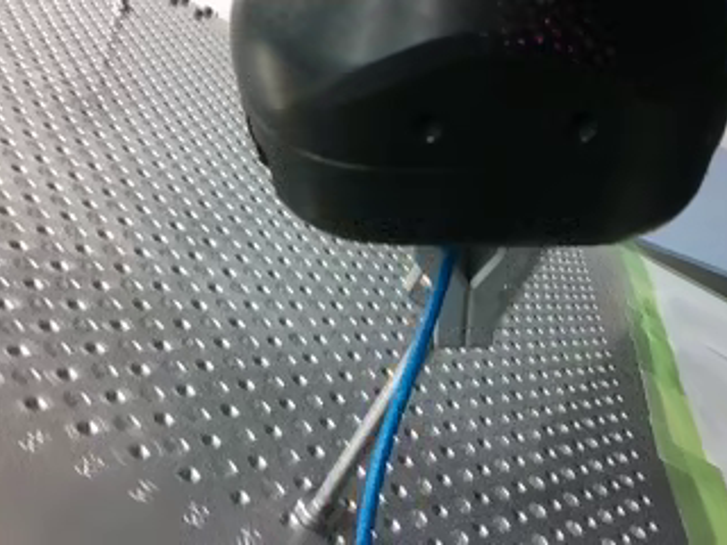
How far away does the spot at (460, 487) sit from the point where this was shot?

Close to 0.313 m.

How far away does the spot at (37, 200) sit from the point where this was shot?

Close to 0.363 m.

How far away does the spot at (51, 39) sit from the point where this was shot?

Close to 0.545 m.

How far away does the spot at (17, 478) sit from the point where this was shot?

Close to 0.227 m.

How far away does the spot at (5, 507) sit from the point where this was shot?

Close to 0.217 m.

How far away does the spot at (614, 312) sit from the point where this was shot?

Close to 0.595 m.

